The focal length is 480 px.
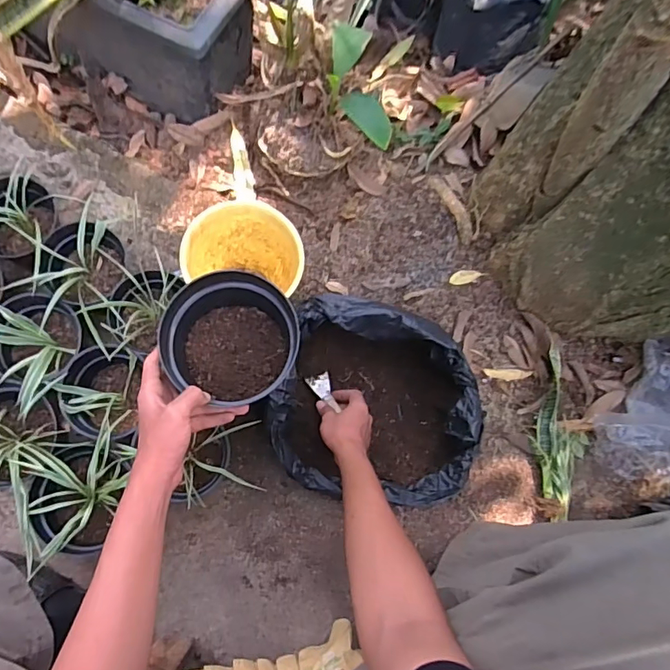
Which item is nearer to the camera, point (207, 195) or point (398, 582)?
point (398, 582)

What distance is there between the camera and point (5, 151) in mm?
856

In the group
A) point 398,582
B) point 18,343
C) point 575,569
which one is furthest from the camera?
point 18,343

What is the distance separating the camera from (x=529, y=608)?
0.364 metres

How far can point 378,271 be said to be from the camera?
874 millimetres

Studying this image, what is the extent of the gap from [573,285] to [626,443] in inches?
10.68

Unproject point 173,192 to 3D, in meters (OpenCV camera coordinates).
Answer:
(-0.289, -0.238, 0.875)

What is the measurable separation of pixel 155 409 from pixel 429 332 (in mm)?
407

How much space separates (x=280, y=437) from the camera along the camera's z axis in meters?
0.682

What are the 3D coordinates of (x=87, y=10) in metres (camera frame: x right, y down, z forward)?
(-0.419, -0.525, 0.872)

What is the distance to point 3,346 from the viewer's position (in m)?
0.676

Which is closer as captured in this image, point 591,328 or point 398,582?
point 398,582

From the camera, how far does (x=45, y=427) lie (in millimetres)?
637

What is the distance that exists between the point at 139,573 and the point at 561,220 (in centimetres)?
66.1

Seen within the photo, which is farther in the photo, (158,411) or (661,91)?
(661,91)

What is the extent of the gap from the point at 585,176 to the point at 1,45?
28.42 inches

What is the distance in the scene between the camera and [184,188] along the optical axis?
34.67 inches

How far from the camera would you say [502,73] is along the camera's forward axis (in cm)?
93.2

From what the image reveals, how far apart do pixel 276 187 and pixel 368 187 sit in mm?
163

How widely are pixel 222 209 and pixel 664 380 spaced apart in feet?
2.317

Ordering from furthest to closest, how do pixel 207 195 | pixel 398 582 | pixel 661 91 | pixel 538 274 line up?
pixel 207 195 > pixel 538 274 > pixel 661 91 > pixel 398 582

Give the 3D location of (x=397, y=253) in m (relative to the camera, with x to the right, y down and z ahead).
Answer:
(0.101, -0.129, 0.887)

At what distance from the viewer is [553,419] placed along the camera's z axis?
31.55 inches
